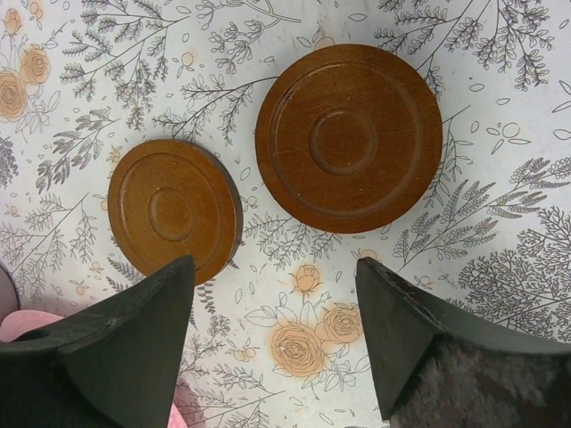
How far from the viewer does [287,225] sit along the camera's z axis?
26.0 cm

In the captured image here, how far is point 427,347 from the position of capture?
0.08 m

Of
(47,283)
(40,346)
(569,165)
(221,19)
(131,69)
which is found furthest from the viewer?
(47,283)

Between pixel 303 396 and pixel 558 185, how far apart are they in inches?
8.42

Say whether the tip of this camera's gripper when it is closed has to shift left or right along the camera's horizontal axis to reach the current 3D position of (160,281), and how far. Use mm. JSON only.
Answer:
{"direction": "left", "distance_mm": 33}

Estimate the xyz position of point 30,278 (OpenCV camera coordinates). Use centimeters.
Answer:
(-24.0, 6.1, 35.4)

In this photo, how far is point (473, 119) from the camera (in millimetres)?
212

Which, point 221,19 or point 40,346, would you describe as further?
point 221,19

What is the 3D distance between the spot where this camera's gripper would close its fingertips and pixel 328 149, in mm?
107

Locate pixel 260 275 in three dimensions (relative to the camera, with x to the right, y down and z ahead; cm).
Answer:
(-1.8, 4.4, 27.4)

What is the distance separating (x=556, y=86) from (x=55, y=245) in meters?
0.38

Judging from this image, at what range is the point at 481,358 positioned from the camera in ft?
0.19

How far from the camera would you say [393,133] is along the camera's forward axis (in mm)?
218

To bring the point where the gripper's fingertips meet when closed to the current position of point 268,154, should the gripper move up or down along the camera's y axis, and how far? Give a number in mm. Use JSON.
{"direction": "up", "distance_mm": 57}

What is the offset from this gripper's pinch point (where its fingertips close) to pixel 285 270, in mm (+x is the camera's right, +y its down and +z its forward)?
(4, 19, 118)

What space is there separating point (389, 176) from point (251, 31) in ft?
0.41

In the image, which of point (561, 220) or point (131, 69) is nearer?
point (561, 220)

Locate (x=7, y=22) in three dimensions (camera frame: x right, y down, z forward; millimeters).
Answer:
(-222, -153, 301)

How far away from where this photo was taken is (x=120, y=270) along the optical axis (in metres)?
0.32

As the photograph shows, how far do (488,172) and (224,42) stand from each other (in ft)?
0.58

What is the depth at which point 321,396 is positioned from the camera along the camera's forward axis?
0.914 ft

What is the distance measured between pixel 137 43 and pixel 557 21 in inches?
9.84

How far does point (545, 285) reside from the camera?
0.713 ft

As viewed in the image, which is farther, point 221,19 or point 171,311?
point 221,19

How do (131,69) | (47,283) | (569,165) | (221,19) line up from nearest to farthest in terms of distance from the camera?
1. (569,165)
2. (221,19)
3. (131,69)
4. (47,283)

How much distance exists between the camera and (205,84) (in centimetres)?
25.7

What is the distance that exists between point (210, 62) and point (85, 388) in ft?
0.75
